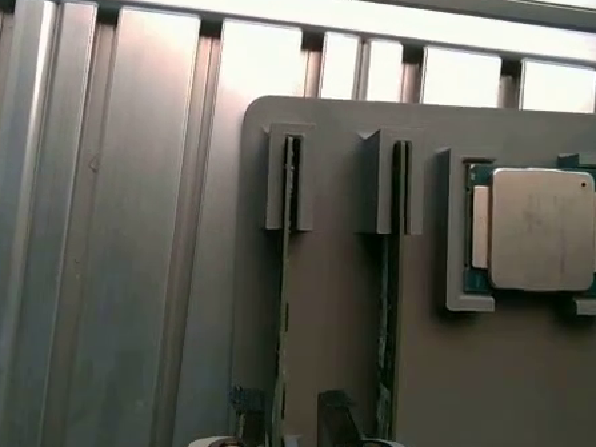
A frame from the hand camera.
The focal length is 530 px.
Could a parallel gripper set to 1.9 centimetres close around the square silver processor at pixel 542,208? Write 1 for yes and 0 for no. 0
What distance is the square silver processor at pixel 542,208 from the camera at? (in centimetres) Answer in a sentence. The square silver processor at pixel 542,208 appears at a camera distance of 18.3 centimetres.
